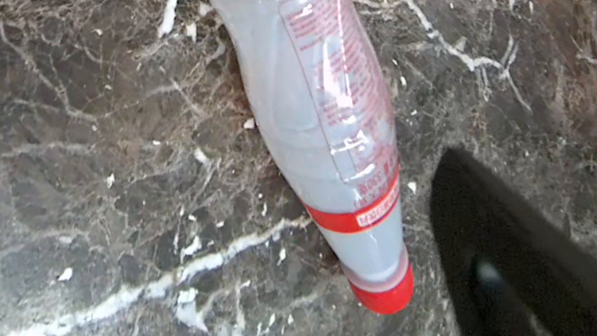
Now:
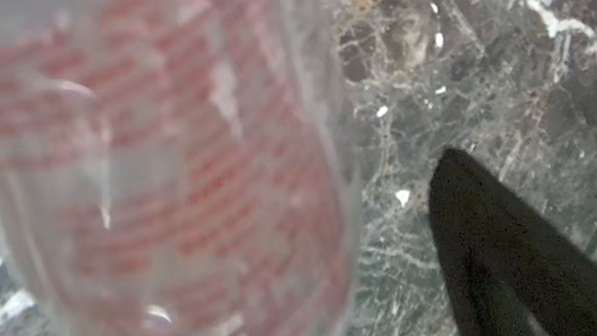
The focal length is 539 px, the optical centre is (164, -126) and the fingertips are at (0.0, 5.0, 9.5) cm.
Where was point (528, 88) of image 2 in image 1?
[469, 107]
